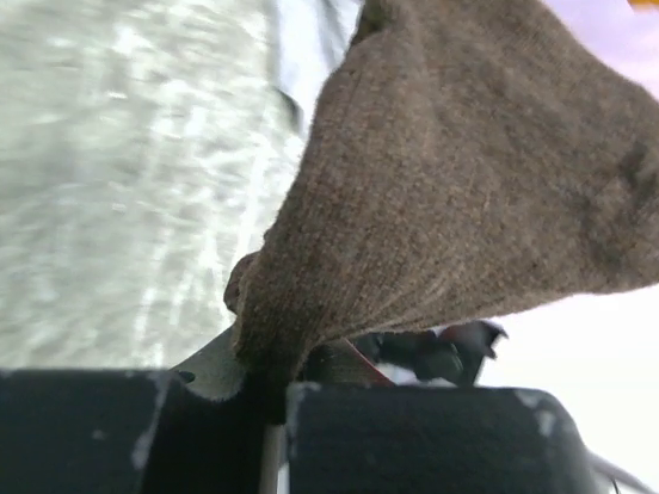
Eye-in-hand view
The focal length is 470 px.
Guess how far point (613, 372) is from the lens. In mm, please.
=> 756 millimetres
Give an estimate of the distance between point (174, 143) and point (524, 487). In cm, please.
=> 34.5 centimetres
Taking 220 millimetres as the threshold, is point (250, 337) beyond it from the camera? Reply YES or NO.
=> NO
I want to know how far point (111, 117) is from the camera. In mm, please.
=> 296 millimetres
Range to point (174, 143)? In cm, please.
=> 33.7 centimetres
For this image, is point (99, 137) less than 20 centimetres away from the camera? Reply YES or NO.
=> NO
